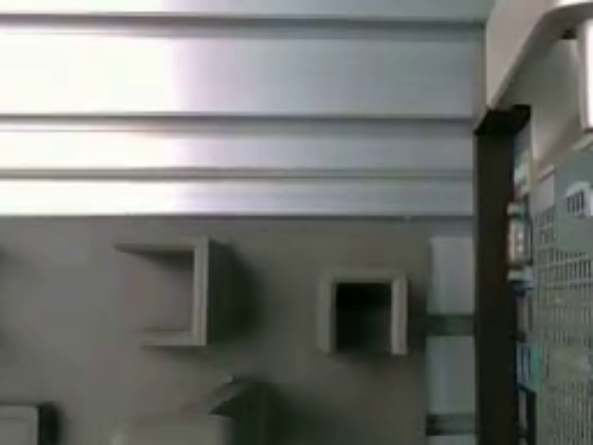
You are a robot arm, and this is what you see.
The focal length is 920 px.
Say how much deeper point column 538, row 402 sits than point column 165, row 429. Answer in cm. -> 7.4
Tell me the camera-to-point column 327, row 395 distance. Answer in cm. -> 36.0
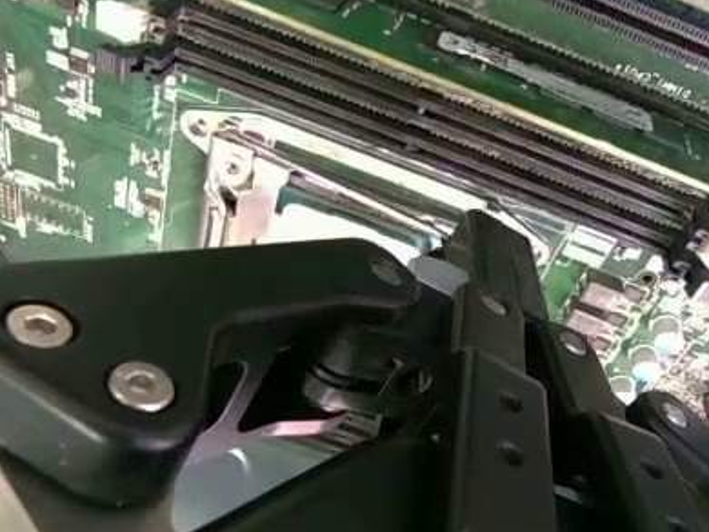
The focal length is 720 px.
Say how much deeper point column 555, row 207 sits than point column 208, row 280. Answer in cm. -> 8.6
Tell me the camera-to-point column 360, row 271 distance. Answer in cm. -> 10.9
